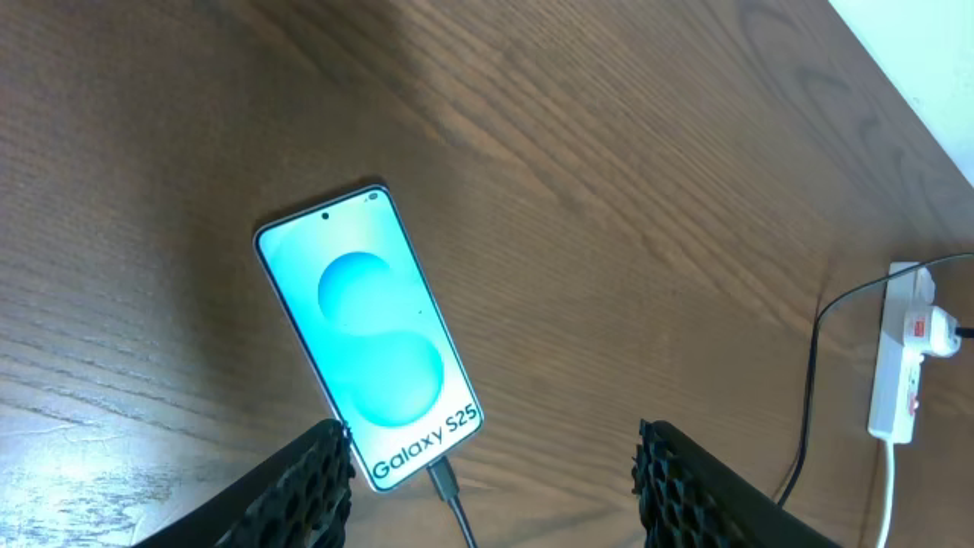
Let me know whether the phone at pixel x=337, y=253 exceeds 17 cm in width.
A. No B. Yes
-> A
